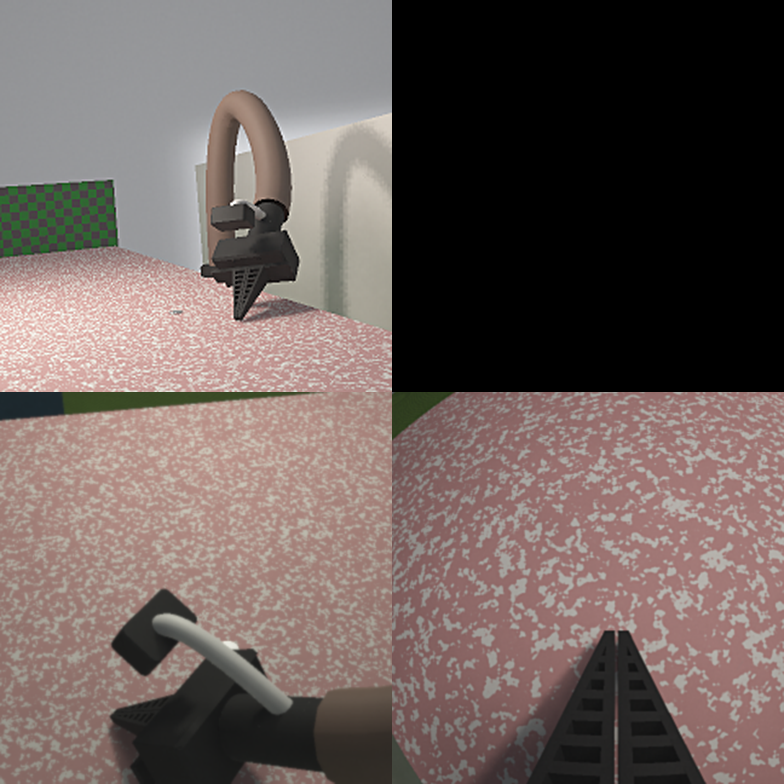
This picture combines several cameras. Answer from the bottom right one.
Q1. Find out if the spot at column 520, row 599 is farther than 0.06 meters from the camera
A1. yes

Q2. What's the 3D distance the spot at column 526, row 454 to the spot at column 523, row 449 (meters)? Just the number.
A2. 0.007

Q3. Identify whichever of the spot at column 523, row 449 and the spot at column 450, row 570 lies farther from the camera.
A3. spot at column 523, row 449

